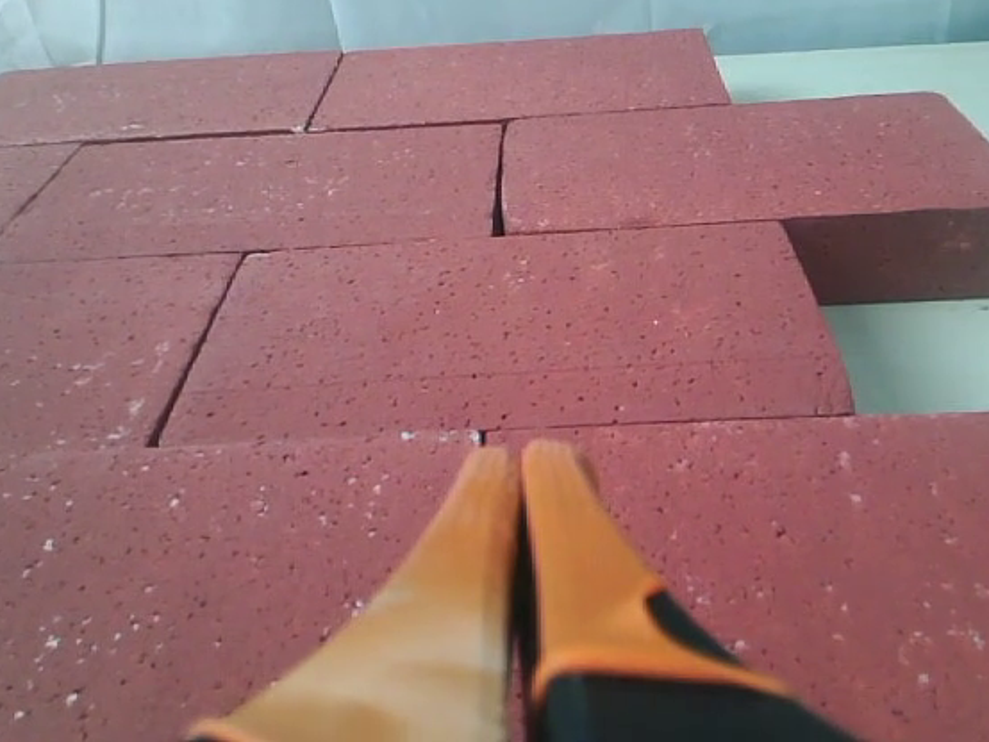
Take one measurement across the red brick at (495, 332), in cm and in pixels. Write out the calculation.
True span ≈ 23.6 cm
Edge pixels: (203, 346), (822, 317)
Span in pixels = sqrt((822 - 203)^2 + (346 - 317)^2) = 620 px
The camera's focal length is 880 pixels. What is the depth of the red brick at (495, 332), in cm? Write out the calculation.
Distance from the camera = focal length * true span / span in pixels = 880 * 23.6 / 620 = 33.5 cm
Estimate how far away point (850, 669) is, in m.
0.22
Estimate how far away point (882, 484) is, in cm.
26.5
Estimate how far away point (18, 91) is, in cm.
56.9
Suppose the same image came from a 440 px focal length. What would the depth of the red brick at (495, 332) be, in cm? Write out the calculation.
Distance from the camera = focal length * true span / span in pixels = 440 * 23.6 / 620 = 16.7 cm
